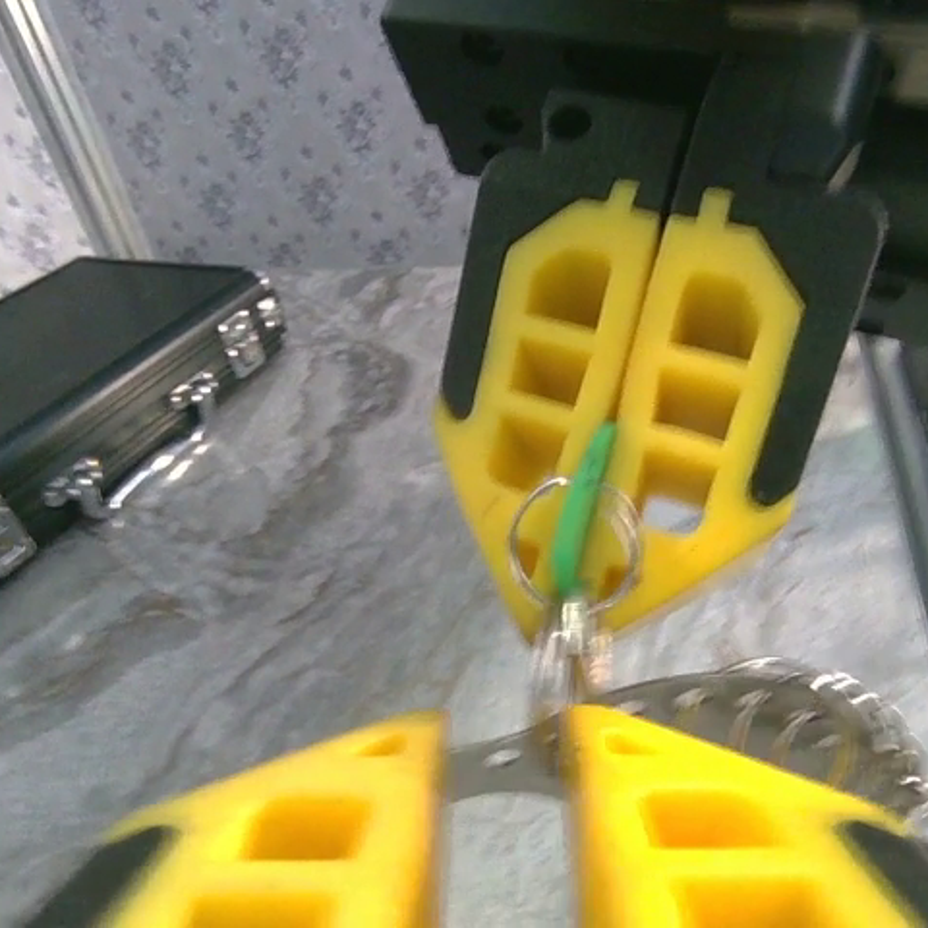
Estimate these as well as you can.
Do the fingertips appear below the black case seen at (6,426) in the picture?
yes
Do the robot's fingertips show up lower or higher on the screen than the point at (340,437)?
lower
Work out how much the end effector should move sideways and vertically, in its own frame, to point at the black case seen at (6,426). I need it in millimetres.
263 millimetres to the left and 82 millimetres down
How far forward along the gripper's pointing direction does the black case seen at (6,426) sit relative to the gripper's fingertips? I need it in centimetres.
29.9 centimetres
